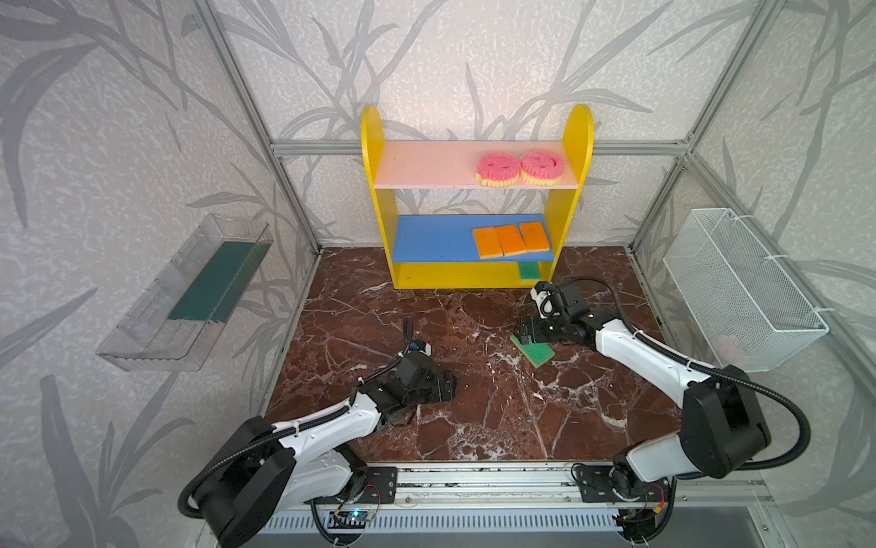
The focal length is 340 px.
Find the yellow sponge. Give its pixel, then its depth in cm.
(488, 244), 104.2 cm
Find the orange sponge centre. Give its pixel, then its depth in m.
(510, 240), 1.038 m
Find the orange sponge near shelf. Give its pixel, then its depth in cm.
(535, 238), 103.9 cm
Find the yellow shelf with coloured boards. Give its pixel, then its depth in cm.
(426, 251), 101.8 cm
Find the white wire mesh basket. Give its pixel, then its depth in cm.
(756, 313), 62.7 cm
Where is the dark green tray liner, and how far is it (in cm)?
(222, 284), 65.0 cm
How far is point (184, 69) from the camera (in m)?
0.691
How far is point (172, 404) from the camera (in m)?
0.670
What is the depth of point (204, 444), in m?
0.747
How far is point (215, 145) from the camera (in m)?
0.780
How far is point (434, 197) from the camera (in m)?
1.128
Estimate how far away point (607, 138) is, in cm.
97.2
